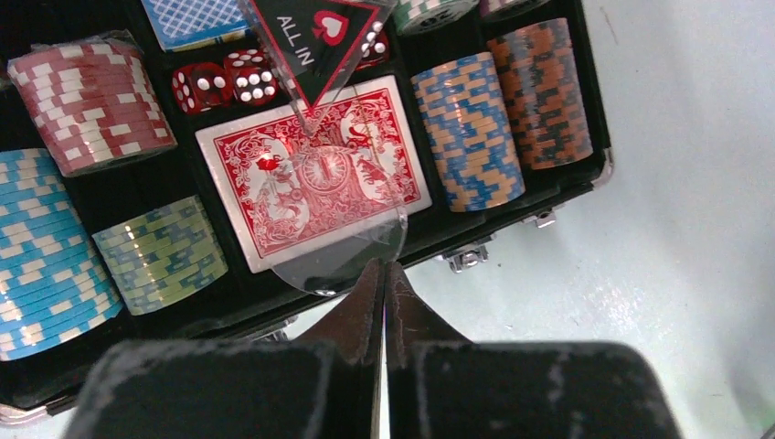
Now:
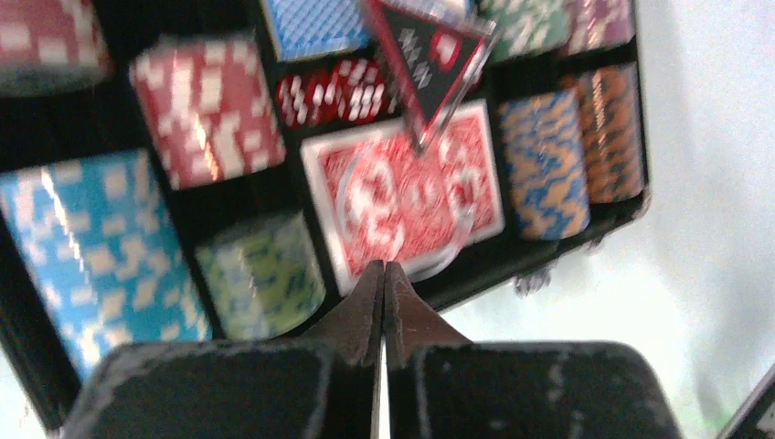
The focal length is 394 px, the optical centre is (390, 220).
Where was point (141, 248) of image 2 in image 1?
[26, 231]
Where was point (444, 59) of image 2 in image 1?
[332, 33]
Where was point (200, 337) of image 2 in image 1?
[98, 312]
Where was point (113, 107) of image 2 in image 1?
[20, 107]
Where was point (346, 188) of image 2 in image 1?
[244, 168]
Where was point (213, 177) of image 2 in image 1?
[85, 162]
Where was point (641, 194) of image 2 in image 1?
[595, 157]
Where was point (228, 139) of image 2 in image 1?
[95, 128]
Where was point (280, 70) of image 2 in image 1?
[166, 58]
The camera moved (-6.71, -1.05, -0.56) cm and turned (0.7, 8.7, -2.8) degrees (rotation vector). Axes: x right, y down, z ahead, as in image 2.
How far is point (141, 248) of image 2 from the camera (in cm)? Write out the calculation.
Same point in image 1: (26, 231)
Lens distortion: small
Corrected for the turn = (26, 231) rotated by (-0.7, -8.7, 2.8) degrees = (-104, 216)
Disparity in x = -104 - 141 = -245 px
Pixels from centre = -104 - 390 = -494 px
Depth = (focal length * move right - pixels from centre * move ahead) / disparity = (394 * (-6.71) - (-494) * (-0.56)) / (-245) = (-2643.74 - 276.64) / (-245) = -2920.38 / (-245) = 11.9 cm
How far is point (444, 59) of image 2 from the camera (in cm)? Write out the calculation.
Same point in image 1: (332, 33)
Lens distortion: small
Corrected for the turn = (332, 33) rotated by (-0.7, -8.7, 2.8) degrees = (279, 29)
Disparity in x = 279 - 444 = -165 px
Pixels from centre = 279 - 390 = -111 px
Depth = (focal length * move right - pixels from centre * move ahead) / disparity = (394 * (-6.71) - (-111) * (-0.56)) / (-165) = (-2643.74 - 62.16) / (-165) = -2705.9 / (-165) = 16.4 cm
